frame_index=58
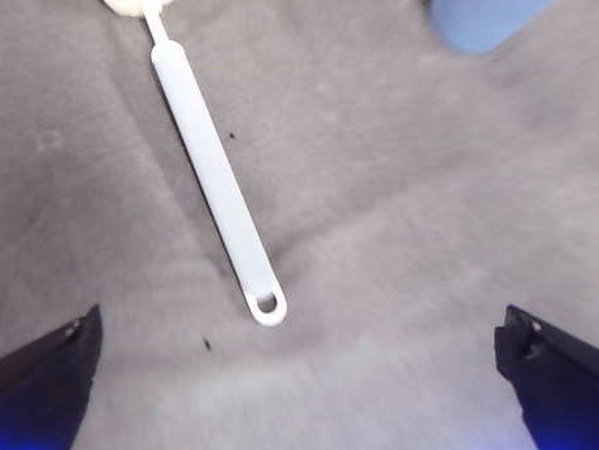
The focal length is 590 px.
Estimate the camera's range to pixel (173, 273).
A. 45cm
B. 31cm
B.

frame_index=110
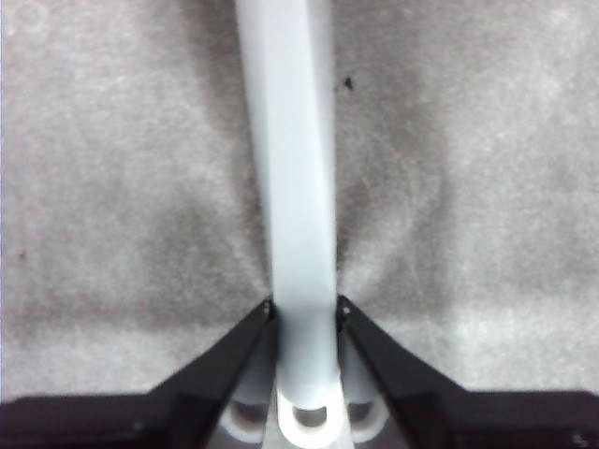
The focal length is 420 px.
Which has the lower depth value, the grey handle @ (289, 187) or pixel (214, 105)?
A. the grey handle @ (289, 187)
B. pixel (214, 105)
A.

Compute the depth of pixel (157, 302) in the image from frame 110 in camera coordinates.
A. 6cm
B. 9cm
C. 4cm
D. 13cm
D.

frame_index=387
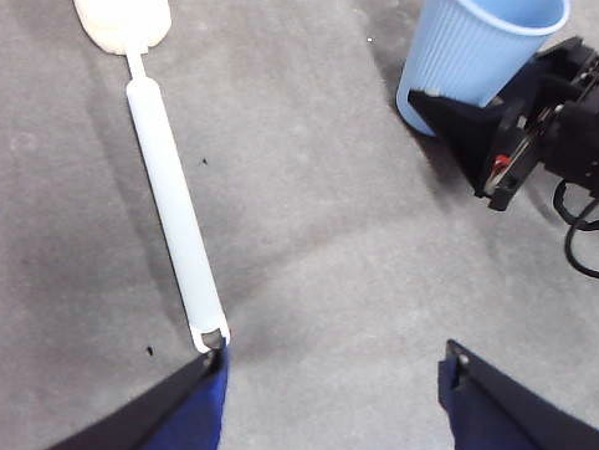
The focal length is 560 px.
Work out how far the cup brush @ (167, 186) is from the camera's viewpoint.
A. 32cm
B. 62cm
A.

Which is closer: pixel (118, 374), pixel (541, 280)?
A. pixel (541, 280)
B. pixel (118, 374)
B.

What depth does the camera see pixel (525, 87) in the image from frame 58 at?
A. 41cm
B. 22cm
A.

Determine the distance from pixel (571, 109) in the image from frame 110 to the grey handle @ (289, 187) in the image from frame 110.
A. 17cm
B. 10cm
B.

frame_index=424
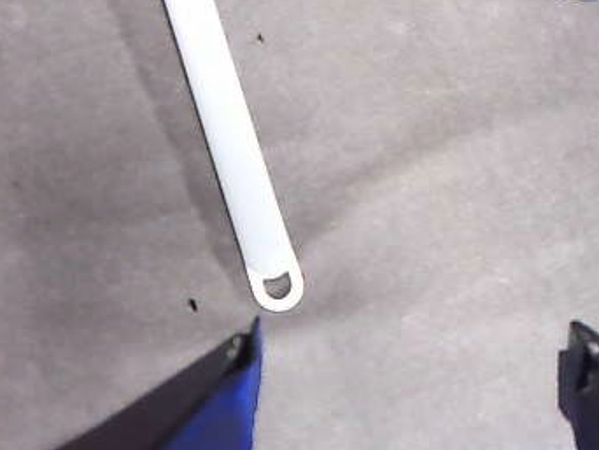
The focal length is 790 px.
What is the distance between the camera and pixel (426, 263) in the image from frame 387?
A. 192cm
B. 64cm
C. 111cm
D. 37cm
D.

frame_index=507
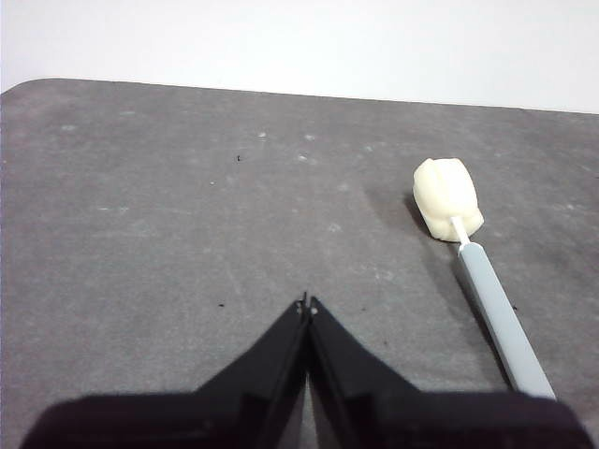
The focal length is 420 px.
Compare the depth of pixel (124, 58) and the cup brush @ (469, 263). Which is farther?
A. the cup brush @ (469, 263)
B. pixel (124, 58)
B.

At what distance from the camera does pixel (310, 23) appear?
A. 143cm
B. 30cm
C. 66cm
C.

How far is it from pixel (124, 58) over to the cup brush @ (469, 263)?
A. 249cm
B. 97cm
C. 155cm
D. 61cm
D.

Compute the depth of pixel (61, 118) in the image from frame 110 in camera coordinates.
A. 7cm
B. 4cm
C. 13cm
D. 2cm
C.

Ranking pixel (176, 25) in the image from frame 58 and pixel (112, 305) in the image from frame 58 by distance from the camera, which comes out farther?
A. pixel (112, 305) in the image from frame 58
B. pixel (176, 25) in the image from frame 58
B.

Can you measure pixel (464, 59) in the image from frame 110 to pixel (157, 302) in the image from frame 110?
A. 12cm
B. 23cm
A.

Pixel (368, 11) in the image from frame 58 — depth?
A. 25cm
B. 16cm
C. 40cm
C.

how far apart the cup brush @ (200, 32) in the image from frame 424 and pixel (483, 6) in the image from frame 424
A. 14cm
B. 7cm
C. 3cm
A.

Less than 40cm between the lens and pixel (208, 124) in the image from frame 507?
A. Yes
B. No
B.

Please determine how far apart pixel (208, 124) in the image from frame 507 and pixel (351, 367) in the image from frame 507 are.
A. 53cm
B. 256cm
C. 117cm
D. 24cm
A.

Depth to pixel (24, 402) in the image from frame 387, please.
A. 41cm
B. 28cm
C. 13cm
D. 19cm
B.

